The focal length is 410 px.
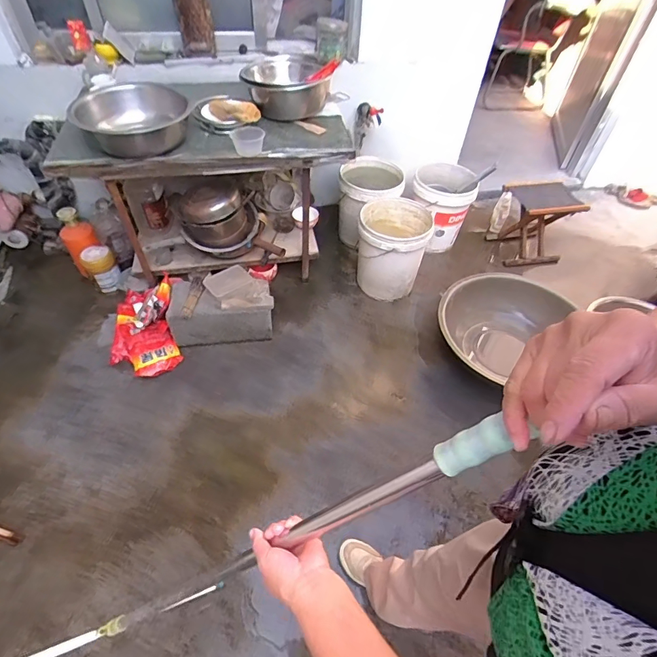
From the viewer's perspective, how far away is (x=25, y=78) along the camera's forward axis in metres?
1.53

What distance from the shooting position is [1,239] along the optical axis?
177.2 cm

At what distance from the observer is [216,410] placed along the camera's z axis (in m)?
1.48

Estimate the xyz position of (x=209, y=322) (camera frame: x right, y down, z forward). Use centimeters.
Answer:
(-45.5, -2.1, 155.6)

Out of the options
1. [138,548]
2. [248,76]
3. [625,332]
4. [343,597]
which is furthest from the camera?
[248,76]

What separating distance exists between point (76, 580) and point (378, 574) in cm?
82.1

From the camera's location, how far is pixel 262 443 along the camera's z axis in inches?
54.77

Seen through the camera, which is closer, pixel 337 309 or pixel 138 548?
pixel 138 548

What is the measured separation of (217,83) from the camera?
1.71m

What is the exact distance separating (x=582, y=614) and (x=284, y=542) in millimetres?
318

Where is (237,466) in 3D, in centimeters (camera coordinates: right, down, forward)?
(-29.8, 45.5, 134.1)

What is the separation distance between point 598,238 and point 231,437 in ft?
7.05

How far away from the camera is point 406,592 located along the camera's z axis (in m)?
0.88

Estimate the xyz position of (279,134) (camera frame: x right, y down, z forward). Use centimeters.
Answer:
(-17.5, -68.8, 144.7)

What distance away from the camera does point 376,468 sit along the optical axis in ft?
4.41

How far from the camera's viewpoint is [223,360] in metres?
1.60

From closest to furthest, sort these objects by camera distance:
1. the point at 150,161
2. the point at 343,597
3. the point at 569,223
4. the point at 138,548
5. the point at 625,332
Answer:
the point at 625,332, the point at 343,597, the point at 138,548, the point at 150,161, the point at 569,223

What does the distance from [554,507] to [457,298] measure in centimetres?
146.3

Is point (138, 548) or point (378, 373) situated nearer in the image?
point (138, 548)

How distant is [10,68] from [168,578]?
183.9cm

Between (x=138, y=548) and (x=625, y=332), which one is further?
(x=138, y=548)

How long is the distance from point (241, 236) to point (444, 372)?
3.229ft

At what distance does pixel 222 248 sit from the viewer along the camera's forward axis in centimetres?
166.5
